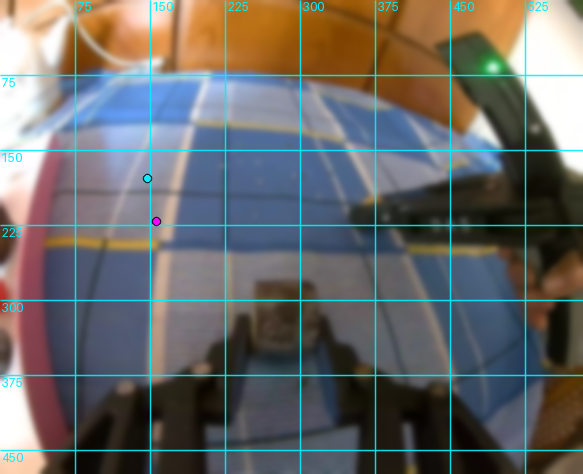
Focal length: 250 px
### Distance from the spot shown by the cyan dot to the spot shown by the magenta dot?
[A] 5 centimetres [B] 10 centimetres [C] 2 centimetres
[A] 5 centimetres

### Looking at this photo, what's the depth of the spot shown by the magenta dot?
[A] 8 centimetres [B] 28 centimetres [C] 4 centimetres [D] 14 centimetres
[D] 14 centimetres

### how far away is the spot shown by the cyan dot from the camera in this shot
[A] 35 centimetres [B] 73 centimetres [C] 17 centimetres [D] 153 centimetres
[C] 17 centimetres

